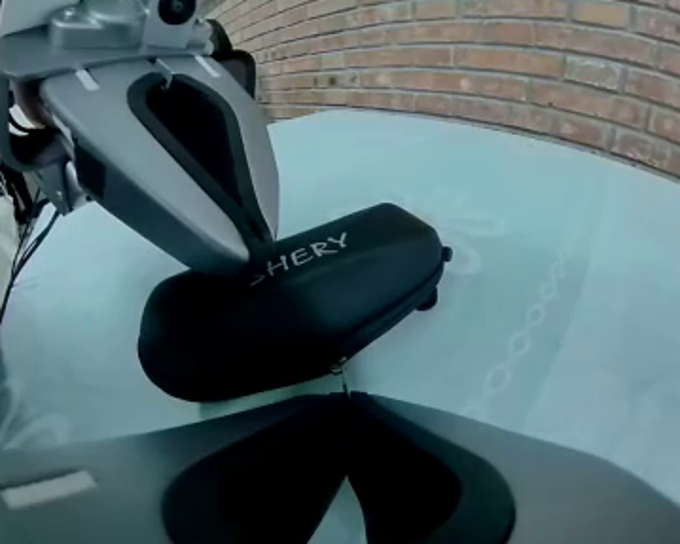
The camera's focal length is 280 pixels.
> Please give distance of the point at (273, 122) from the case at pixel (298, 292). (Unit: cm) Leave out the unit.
129.2
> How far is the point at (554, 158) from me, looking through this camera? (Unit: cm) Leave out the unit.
37.2
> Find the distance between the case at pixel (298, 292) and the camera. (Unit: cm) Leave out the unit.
11.2
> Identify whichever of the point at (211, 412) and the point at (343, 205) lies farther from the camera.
point at (343, 205)
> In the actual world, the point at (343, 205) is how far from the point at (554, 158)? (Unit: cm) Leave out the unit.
36.6
